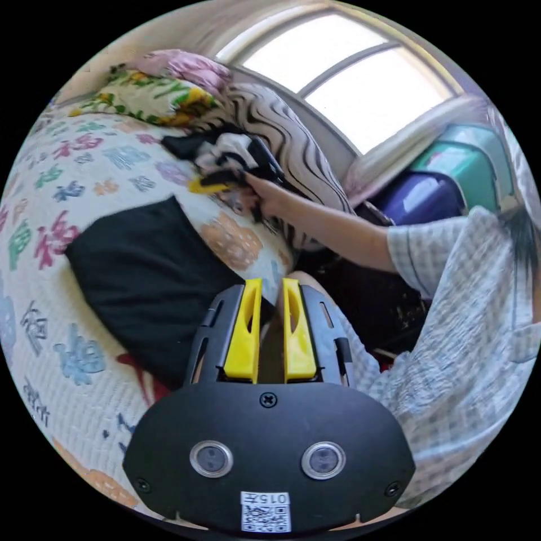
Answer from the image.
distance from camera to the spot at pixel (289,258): 27.6 inches
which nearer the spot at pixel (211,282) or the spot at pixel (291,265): the spot at pixel (211,282)
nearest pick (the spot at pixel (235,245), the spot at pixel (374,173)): the spot at pixel (235,245)
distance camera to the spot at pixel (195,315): 12.2 inches
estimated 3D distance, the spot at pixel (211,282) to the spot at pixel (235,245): 7.0 inches
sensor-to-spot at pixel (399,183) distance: 28.7 inches
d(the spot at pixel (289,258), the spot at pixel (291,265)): 1.3 inches
